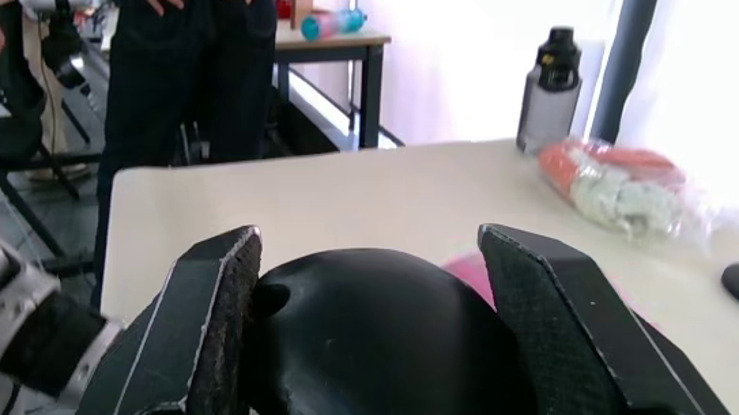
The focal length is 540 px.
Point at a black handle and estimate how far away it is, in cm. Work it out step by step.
Location: (380, 365)
Edges: (246, 353), (534, 401)
Size in the image = sqrt((534 - 246)^2 + (401 - 353)^2) = 292 px
Physical size: about 4.1 cm
Depth = focal length * physical size / size in the image = 540 * 4.1 / 292 = 7.6 cm
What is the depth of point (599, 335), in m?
0.062
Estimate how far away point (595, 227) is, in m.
0.678
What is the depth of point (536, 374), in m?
0.074
